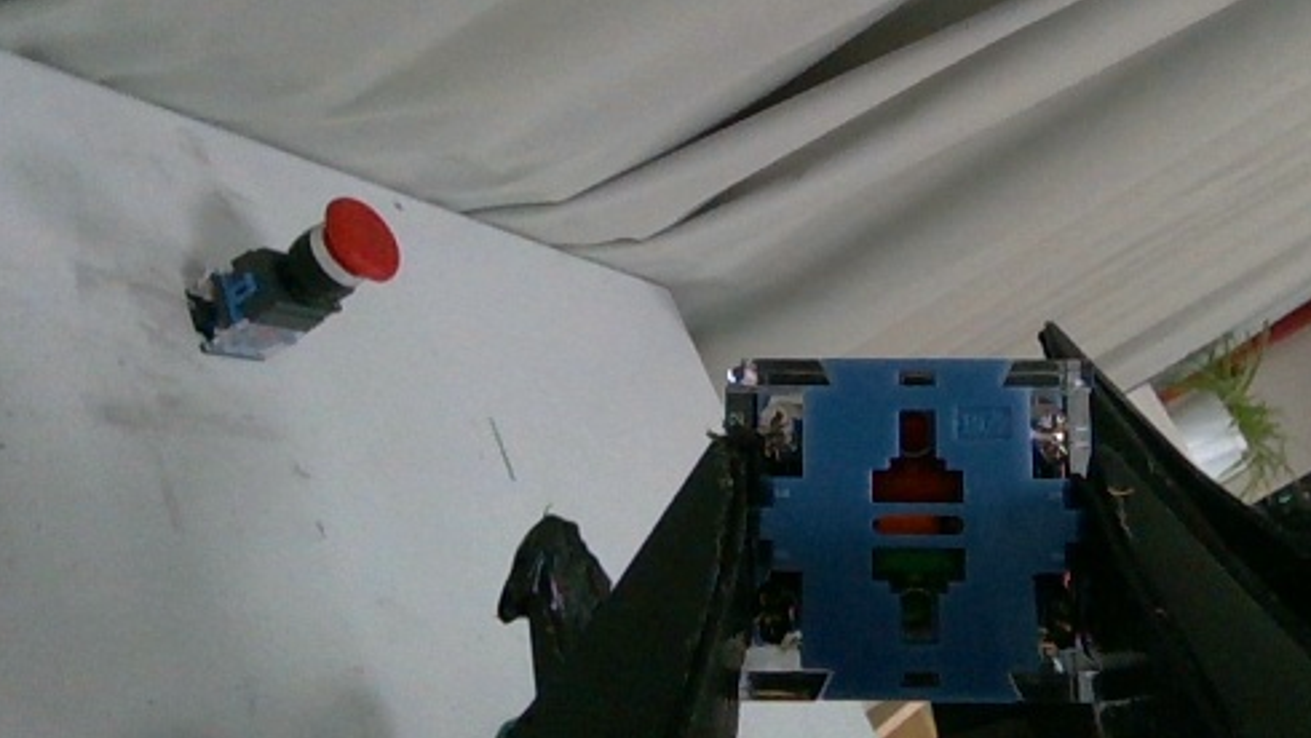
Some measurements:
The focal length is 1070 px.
**Would the red button at (x=295, y=276) go between two walls 0.062 meters apart? (yes/no)**
Yes

**Tell me how long the red button at (x=295, y=276) is, end to end. Give it in m. Round it.**
0.08 meters

**distance from camera to the red button at (x=295, y=276)? Give it in m. Round it.**
0.41 meters

